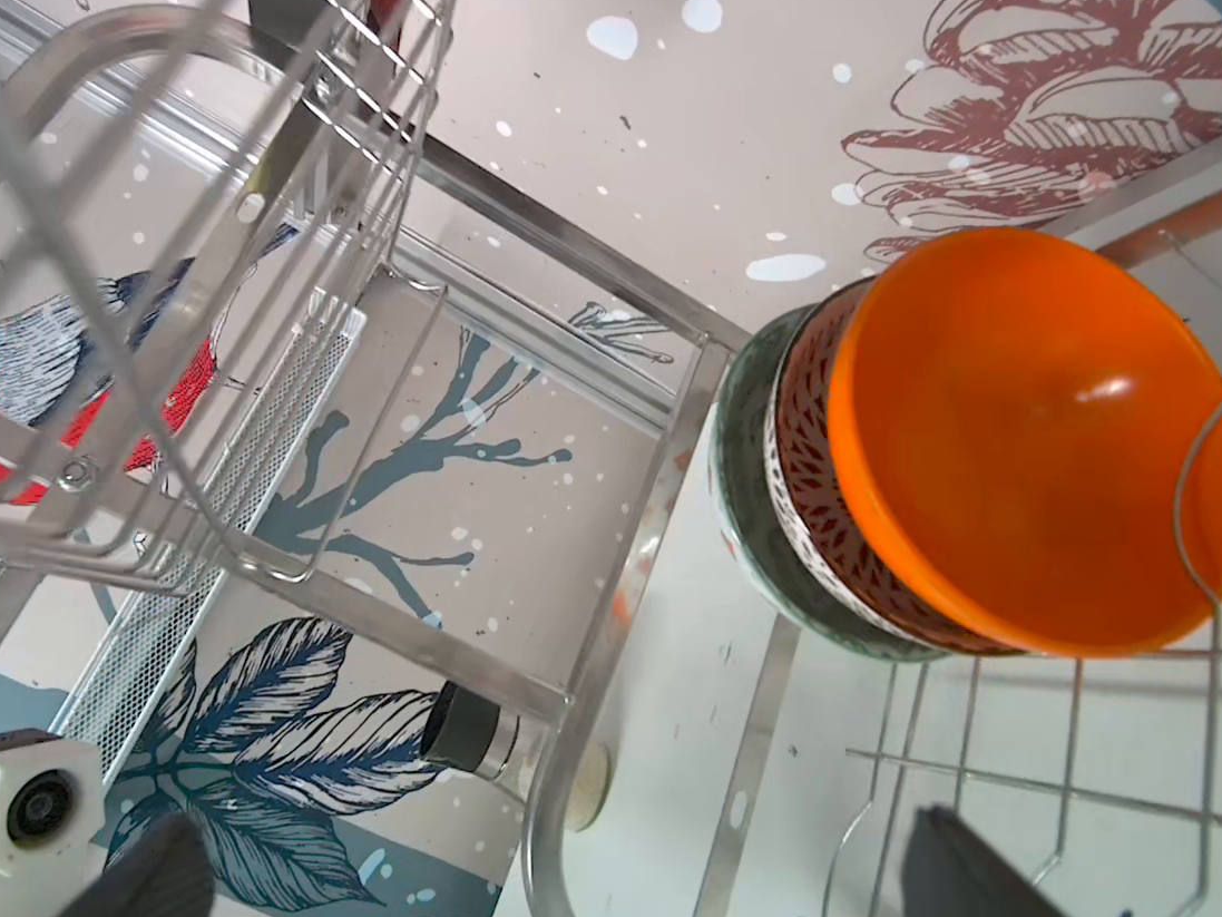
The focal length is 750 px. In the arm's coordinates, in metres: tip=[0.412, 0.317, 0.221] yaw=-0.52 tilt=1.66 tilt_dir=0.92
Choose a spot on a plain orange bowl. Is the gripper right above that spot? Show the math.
Plain orange bowl: pixel (1024, 393)
Where the gripper would land: below the image
Gap right in the image ≈ 0.092 m
Gap up in the image ≈ 0.145 m
Image right, in the arm's axes = (cos(yaw), sin(yaw)) = (cos(-0.52), sin(-0.52)) = (0.868, -0.497)
Image up, in the arm's axes = (-sin(yaw), cos(yaw)) = (0.497, 0.868)
Move = gap right × image right + gap up × image up = 0.092 × (0.868, -0.497) + 0.145 × (0.497, 0.868) = (0.152, 0.080) m
Target = tip + move = (0.412, 0.317) + (0.152, 0.080) = (0.564, 0.397) m
Distance to move = √(0.152² + 0.080²) = 0.172 m
Lined up (within 0.02 m)? 0.172 ≥ 0.02, so no
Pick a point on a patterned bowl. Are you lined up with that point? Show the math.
Patterned bowl: pixel (809, 505)
Where the gripper would land: below the image
Gap right in the image ≈ 0.032 m
Gap up in the image ≈ 0.125 m
Image right, in the arm's axes = (cos(yaw), sin(yaw)) = (cos(-0.52), sin(-0.52)) = (0.868, -0.497)
Image up, in the arm's axes = (-sin(yaw), cos(yaw)) = (0.497, 0.868)
Move = gap right × image right + gap up × image up = 0.032 × (0.868, -0.497) + 0.125 × (0.497, 0.868) = (0.090, 0.093) m
Target = tip + move = (0.412, 0.317) + (0.090, 0.093) = (0.502, 0.410) m
Distance to move = √(0.090² + 0.093²) = 0.129 m
Lined up (within 0.02 m)? 0.129 ≥ 0.02, so no
